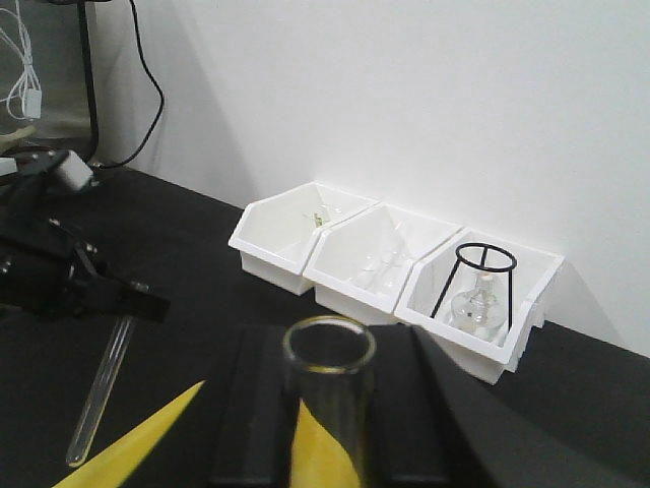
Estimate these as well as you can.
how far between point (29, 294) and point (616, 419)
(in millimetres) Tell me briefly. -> Roughly 631 mm.
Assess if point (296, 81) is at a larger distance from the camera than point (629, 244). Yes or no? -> yes
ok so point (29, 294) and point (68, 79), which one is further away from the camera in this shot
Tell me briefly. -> My answer is point (68, 79).
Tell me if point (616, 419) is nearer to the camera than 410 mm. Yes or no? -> no
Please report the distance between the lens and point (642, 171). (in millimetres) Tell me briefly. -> Somewhere near 662 mm.
